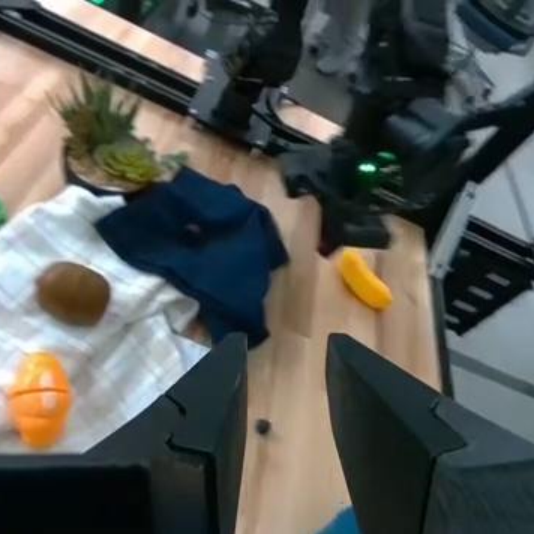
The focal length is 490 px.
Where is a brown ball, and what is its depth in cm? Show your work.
Pixel: (72, 285)
Edges: (40, 277), (104, 309)
Apparent size = sqrt((104 - 40)^2 + (309 - 277)^2) = 72 px
Physical size: about 6.2 cm
Distance from the camera = focal length * physical size / apparent size = 490 * 6.2 / 72 = 42.2 cm
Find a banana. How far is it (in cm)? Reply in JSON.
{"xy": [362, 282], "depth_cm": 63.8}
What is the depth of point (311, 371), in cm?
54.7
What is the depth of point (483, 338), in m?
2.12
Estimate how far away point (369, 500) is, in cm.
8.1
